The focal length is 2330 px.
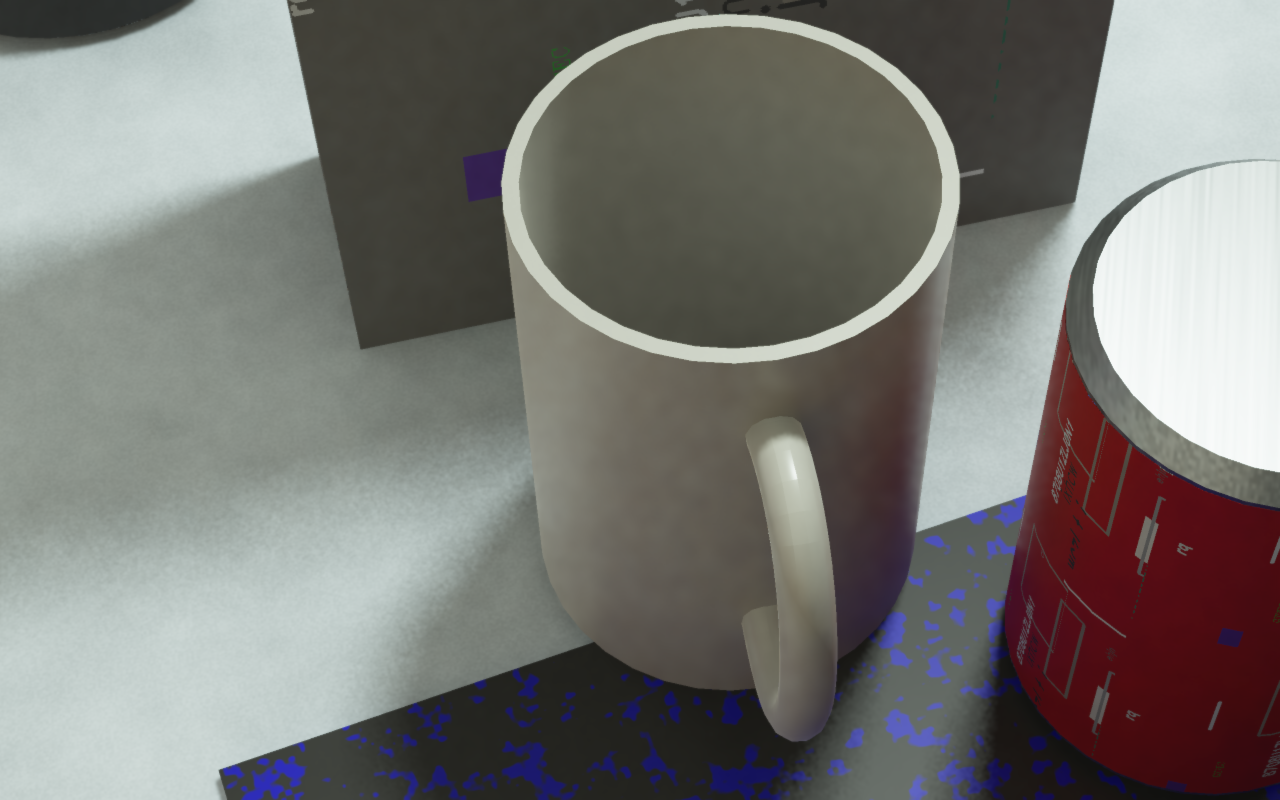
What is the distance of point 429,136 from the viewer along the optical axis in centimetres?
47.7

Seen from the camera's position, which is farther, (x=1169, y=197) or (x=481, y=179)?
(x=481, y=179)

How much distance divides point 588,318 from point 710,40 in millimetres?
70

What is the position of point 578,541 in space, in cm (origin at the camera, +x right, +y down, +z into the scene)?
(-1.2, 2.7, 45.1)

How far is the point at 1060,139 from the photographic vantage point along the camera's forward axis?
1.730 feet

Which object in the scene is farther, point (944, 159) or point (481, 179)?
point (481, 179)

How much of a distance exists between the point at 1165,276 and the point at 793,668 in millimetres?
91

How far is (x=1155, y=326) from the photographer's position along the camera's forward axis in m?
0.39

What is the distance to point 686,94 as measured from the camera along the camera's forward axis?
17.30 inches

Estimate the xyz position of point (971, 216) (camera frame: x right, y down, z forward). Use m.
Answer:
(0.077, -0.043, 0.543)

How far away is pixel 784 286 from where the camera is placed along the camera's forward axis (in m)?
0.48

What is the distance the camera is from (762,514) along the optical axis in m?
0.42

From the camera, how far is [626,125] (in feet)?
1.44

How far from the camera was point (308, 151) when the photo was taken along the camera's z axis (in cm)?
56.4

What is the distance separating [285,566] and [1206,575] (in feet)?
0.66

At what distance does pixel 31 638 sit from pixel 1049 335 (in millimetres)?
232

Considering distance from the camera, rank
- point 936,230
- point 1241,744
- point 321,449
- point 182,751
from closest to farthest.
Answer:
point 936,230, point 1241,744, point 182,751, point 321,449
